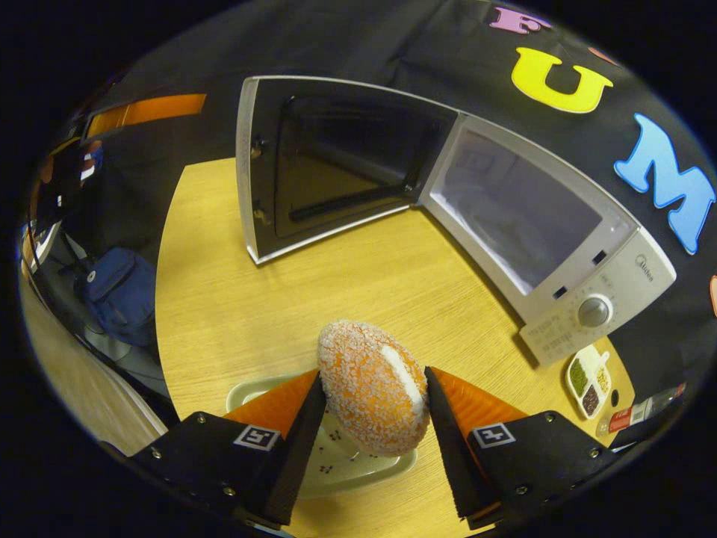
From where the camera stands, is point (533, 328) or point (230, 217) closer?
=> It looks like point (533, 328) is nearer.
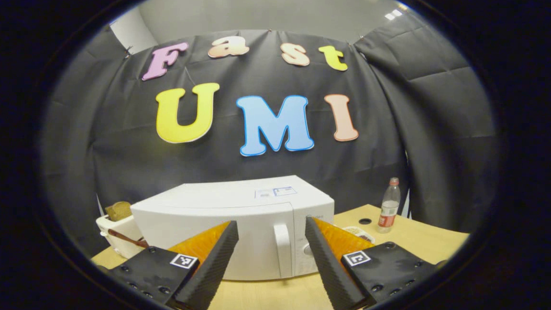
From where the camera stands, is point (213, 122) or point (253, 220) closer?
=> It looks like point (253, 220) is nearer.
